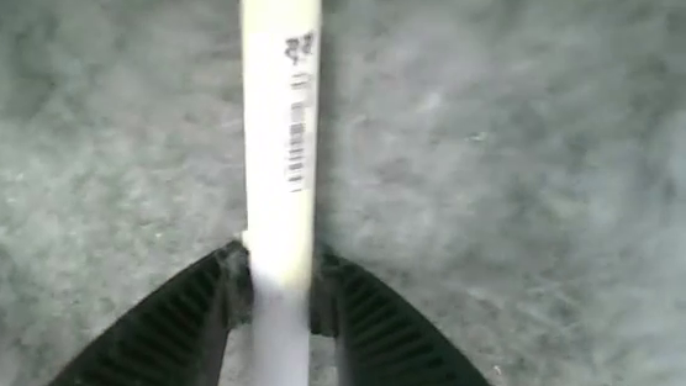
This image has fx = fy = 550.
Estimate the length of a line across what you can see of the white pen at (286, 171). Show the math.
True size ≈ 1.2 cm
Endpoints: (246, 171), (315, 171)
Size in the image = 315 - 246 = 69 px
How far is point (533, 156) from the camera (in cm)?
9.9
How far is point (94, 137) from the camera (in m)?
0.102
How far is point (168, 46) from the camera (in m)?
0.092
